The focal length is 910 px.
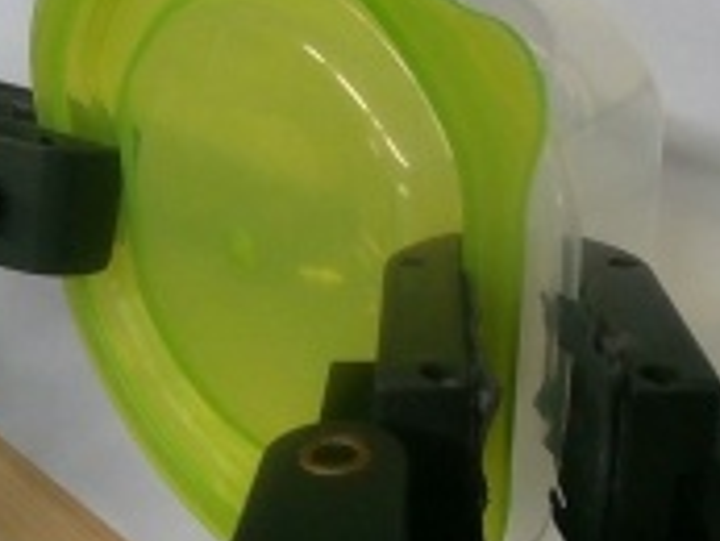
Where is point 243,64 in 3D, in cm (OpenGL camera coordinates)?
(-1.6, 2.9, -13.0)

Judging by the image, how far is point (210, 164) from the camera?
0.14 meters

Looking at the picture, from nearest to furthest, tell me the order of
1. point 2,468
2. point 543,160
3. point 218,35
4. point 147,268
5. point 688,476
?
1. point 688,476
2. point 543,160
3. point 218,35
4. point 147,268
5. point 2,468

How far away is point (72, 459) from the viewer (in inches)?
10.11

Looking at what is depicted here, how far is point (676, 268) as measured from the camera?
0.21 m

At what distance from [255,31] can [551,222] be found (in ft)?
0.17

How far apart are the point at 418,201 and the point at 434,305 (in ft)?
0.11

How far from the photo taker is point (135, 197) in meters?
0.16

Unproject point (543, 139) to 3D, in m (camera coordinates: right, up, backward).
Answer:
(0.020, 0.014, -0.095)

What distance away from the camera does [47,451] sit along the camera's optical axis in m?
0.26

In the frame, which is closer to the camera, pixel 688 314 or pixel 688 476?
pixel 688 476

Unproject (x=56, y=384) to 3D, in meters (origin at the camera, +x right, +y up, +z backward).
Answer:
(-0.088, -0.034, -0.271)

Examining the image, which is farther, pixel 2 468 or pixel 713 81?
pixel 2 468

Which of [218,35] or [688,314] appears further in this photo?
[688,314]

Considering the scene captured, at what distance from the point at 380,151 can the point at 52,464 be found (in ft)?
0.59

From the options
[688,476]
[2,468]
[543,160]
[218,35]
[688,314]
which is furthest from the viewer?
[2,468]

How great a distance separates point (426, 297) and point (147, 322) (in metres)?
0.09

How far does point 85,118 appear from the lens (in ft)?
0.53

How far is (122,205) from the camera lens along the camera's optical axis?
163 millimetres

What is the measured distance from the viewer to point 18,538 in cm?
27.7

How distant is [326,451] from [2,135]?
0.09m

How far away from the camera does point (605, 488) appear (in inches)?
3.02

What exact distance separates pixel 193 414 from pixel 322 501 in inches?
4.21
